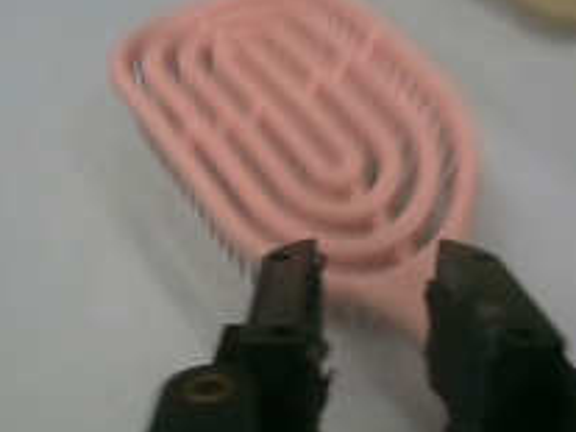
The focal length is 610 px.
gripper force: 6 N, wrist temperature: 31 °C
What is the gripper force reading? 6 N
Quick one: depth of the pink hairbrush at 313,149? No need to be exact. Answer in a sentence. I'd estimate 6 inches.
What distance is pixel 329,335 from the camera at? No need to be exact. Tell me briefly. Around 6 inches.
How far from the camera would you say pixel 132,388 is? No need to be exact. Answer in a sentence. The depth is 6 inches.
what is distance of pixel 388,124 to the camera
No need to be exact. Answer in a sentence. It's 6 inches away.
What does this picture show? A pink vented hairbrush lies on a pale surface in front of a black two-fingered gripper.
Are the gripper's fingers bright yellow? No, they are black.
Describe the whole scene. A pink hairbrush with a looping, open-slotted head rests bristles-down on a plain pale surface. Two dark gripper fingers reach in from the bottom, near where the brush's head narrows. Part of a blurry tan object shows in the top right corner.
